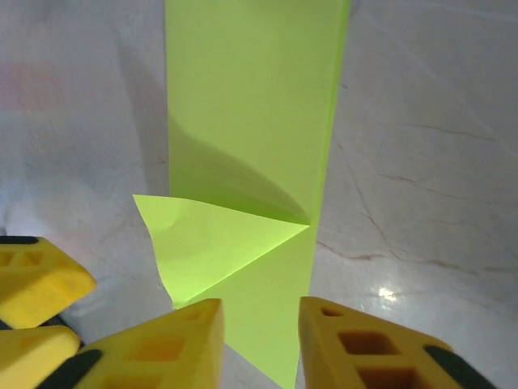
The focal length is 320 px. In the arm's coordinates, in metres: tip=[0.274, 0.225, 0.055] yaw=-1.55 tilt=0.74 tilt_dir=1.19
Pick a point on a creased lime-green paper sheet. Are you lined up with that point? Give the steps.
Creased lime-green paper sheet: at (254, 66)
Going straight down, the gripper lands at: (331, 266)
Offset right in the image ≈ -0.035 m
Offset up in the image ≈ 0.079 m
Image right, in the arm's axes = (cos(yaw), sin(yaw)) = (cos(-1.55), sin(-1.55)) = (0.021, -1.000)
Image up, in the arm's axes = (-sin(yaw), cos(yaw)) = (1.000, 0.021)
Move = offset right × image right + offset up × image up = -0.035 × (0.021, -1.000) + 0.079 × (1.000, 0.021) = (0.078, 0.037) m
New position = tip + move = (0.274, 0.225) + (0.078, 0.037) = (0.352, 0.262) m
Length of the move = √(0.078² + 0.037²) = 0.086 m
Lined up (within 0.02 m)? 0.086 ≥ 0.02, so no
